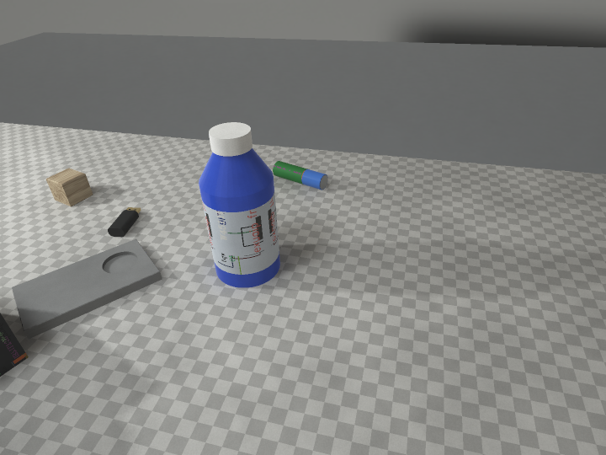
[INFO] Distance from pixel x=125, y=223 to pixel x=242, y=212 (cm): 17 cm
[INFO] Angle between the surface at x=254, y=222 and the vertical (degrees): 0 deg
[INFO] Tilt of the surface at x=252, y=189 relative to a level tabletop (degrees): 59 deg
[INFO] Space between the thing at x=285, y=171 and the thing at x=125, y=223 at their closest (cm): 15 cm
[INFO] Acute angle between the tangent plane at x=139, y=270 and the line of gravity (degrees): 89 deg
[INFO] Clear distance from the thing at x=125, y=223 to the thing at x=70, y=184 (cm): 7 cm
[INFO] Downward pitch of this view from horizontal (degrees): 36 deg
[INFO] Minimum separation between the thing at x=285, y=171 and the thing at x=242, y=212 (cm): 11 cm
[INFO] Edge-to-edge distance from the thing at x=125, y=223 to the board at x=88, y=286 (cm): 2 cm
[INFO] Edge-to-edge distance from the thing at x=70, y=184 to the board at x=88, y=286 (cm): 12 cm
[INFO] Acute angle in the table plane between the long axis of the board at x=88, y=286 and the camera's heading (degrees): 54 deg
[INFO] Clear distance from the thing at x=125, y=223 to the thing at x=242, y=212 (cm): 11 cm
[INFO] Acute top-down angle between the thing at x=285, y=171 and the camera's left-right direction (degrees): 34 deg
